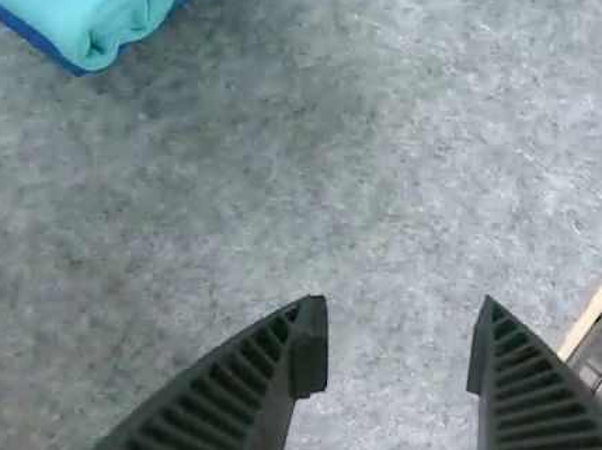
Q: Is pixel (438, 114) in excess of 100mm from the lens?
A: yes
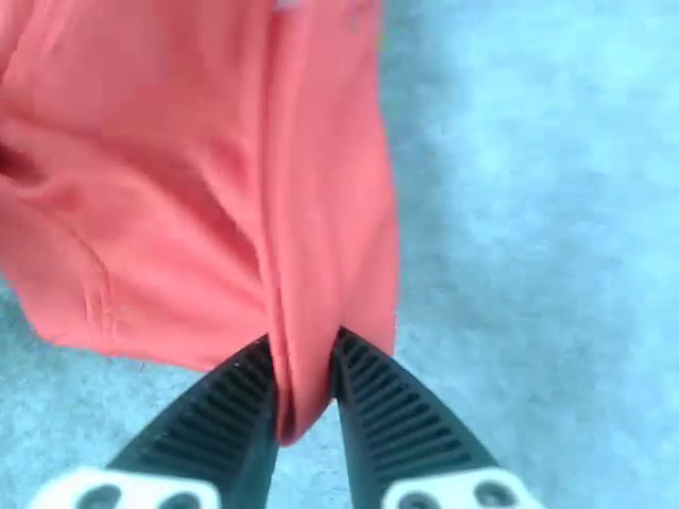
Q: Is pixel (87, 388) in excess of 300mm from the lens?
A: no
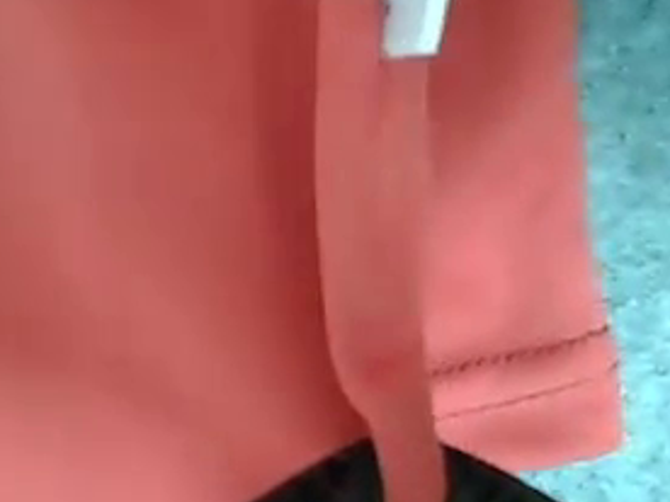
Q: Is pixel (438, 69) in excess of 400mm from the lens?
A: no
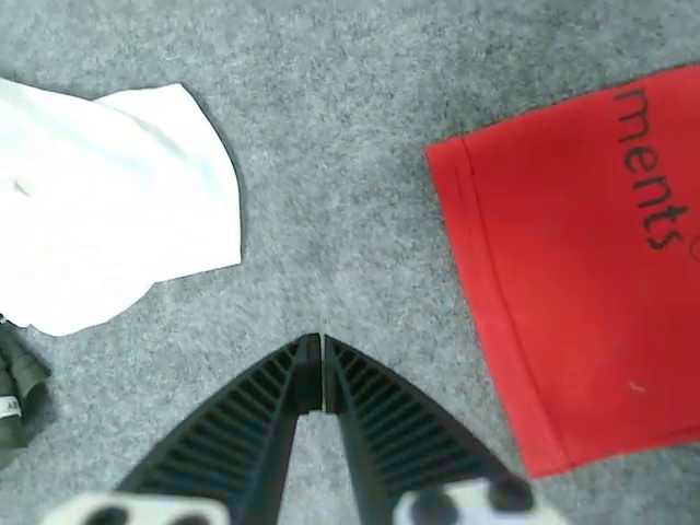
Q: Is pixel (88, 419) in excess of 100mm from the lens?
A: yes
